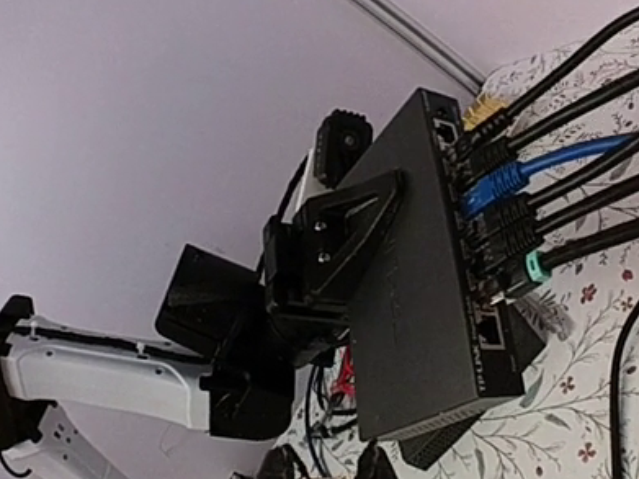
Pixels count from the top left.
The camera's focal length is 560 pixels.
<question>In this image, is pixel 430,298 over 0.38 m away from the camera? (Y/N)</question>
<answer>N</answer>
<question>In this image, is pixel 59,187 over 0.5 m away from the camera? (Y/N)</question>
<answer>Y</answer>
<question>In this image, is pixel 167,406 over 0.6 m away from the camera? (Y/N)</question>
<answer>N</answer>
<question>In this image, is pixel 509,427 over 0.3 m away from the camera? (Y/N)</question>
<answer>Y</answer>
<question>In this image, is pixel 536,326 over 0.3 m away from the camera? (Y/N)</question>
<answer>Y</answer>
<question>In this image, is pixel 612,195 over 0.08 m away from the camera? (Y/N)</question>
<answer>Y</answer>
